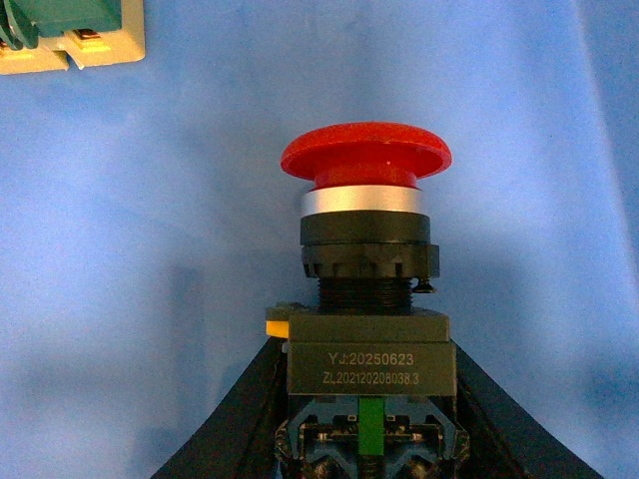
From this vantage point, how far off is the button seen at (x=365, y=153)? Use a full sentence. Along the camera's viewing axis, the button seen at (x=365, y=153) is 8.2 cm out.
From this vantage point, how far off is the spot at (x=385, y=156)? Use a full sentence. Along the camera's viewing axis, the spot at (x=385, y=156) is 8.3 cm out.
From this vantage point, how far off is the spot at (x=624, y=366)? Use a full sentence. Along the camera's viewing axis, the spot at (x=624, y=366) is 11.0 cm out.
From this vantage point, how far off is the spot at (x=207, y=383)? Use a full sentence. Along the camera's viewing axis, the spot at (x=207, y=383) is 11.1 cm out.
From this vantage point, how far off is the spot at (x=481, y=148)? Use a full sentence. Along the camera's viewing axis, the spot at (x=481, y=148) is 12.0 cm out.
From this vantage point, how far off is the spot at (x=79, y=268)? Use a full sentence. Along the camera's viewing axis, the spot at (x=79, y=268) is 11.6 cm out.
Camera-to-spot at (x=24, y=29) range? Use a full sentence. The spot at (x=24, y=29) lies at roughly 9.8 cm from the camera.
